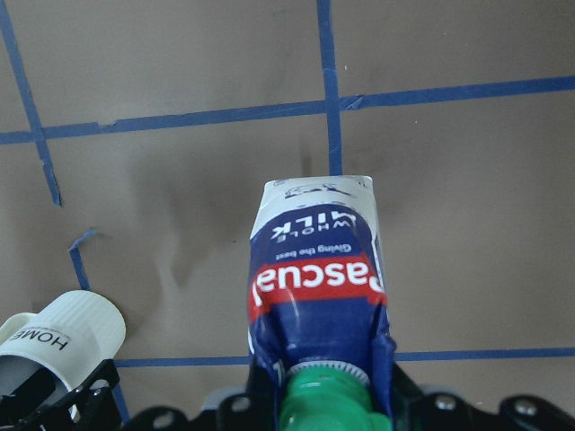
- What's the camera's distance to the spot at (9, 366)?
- 35.3 centimeters
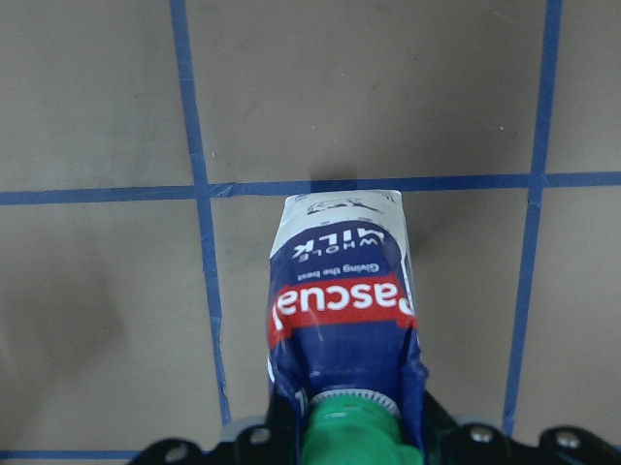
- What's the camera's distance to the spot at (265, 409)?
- 38.1 centimeters
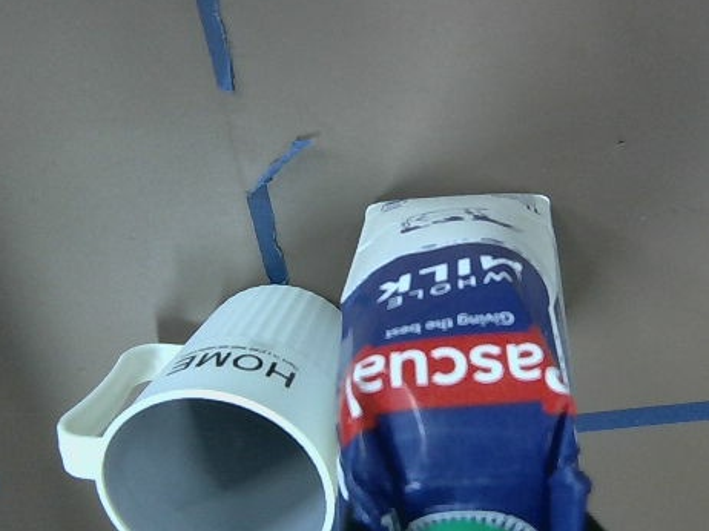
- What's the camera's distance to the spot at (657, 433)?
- 32.1 centimeters
